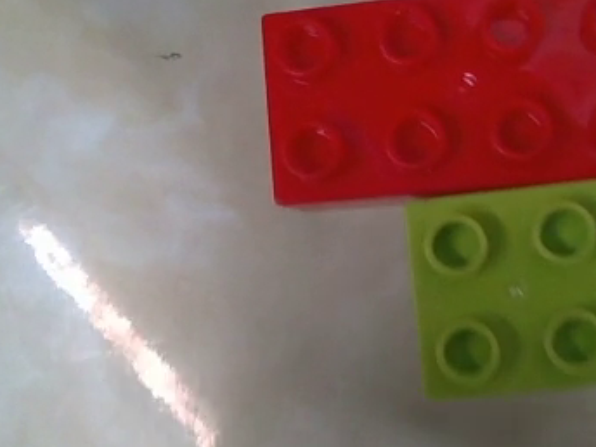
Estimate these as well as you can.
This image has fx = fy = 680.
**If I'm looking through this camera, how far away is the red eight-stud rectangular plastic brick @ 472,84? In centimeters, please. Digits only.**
10.4

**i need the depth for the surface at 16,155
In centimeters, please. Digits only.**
14.6

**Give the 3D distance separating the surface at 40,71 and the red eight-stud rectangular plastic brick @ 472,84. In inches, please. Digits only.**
3.5

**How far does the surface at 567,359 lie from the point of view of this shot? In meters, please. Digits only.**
0.098

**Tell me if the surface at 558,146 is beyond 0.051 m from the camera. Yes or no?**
yes

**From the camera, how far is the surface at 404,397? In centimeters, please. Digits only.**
12.4

